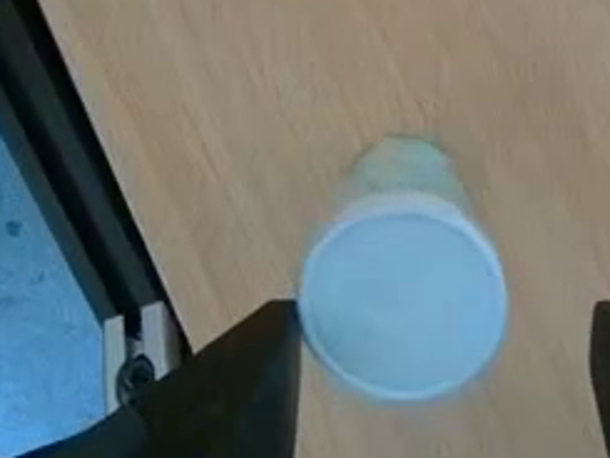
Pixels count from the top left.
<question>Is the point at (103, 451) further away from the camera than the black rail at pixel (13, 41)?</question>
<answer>no</answer>
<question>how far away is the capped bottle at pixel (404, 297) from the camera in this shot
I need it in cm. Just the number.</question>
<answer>9.8</answer>
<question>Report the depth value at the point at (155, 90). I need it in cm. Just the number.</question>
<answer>16.1</answer>
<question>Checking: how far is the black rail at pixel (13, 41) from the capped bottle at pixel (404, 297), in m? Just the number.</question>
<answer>0.131</answer>
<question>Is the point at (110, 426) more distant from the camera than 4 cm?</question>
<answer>yes</answer>
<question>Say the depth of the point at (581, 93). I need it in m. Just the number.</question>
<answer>0.150</answer>
